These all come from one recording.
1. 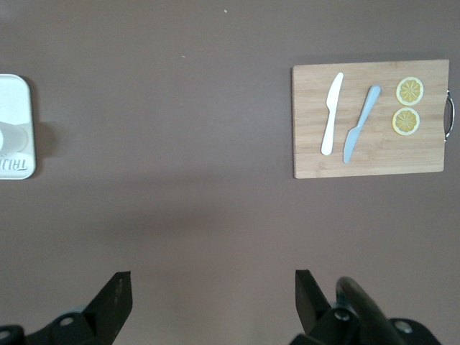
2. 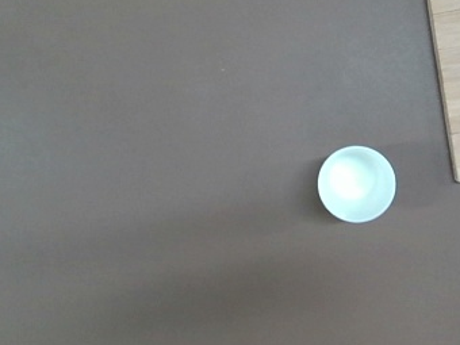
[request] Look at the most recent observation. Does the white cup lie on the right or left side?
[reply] right
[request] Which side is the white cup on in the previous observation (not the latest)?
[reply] left
